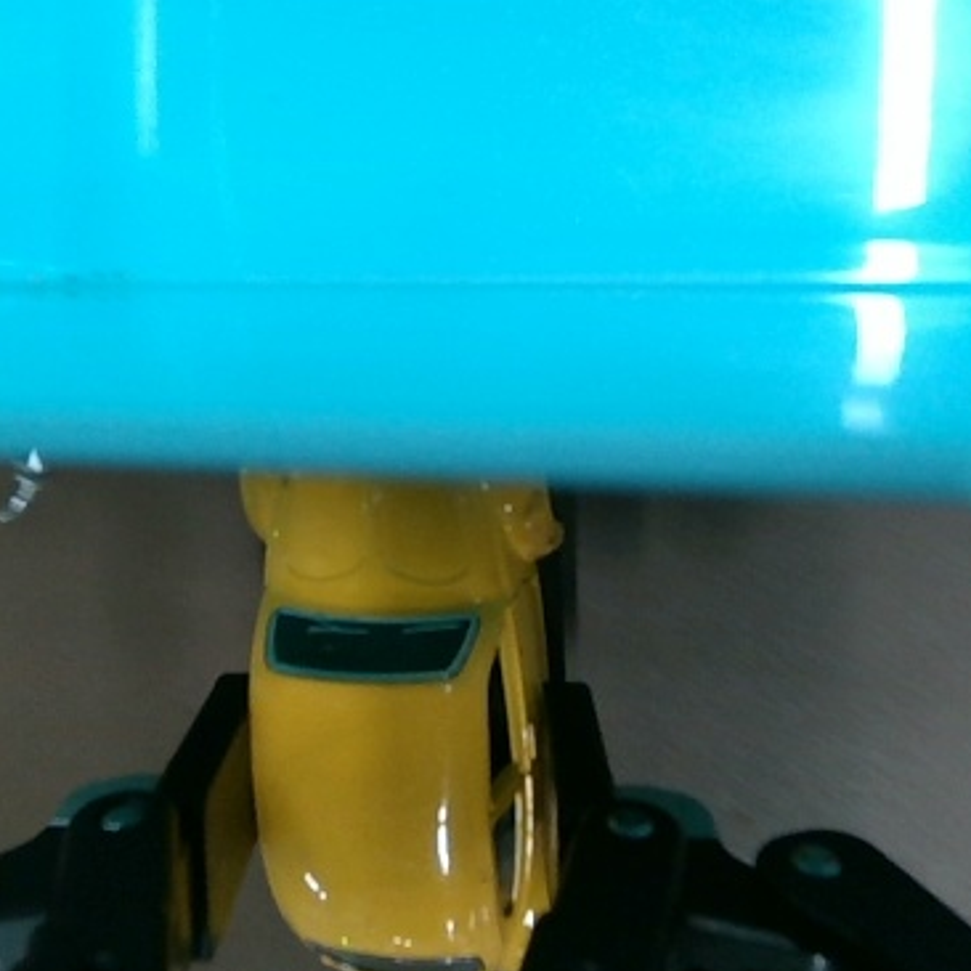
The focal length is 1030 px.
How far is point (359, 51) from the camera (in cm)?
17.6
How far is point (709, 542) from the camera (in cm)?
17.3
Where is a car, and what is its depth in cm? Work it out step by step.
Position in the image: (401, 770)
Edges: (253, 738), (545, 740)
Apparent size = sqrt((545 - 253)^2 + (740 - 738)^2) = 292 px
True size ≈ 3.9 cm
Depth = focal length * true size / apparent size = 1030 * 3.9 / 292 = 13.8 cm
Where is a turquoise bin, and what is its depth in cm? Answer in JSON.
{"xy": [598, 110], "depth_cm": 16.7}
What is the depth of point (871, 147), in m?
0.159
